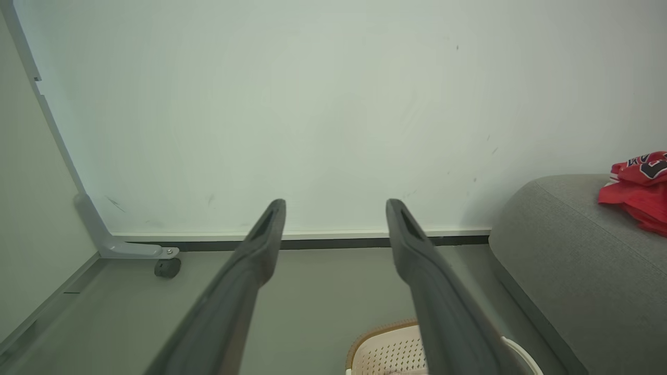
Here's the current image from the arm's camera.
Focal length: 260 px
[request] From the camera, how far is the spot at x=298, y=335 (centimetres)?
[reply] 56.5 centimetres
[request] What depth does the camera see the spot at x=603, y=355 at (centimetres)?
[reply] 39.9 centimetres
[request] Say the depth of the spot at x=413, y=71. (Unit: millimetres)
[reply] 568 millimetres
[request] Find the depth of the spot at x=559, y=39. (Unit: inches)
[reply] 21.9 inches
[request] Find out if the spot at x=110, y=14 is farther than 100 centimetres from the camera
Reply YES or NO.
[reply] NO
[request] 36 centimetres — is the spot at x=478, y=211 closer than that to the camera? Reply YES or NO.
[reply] NO
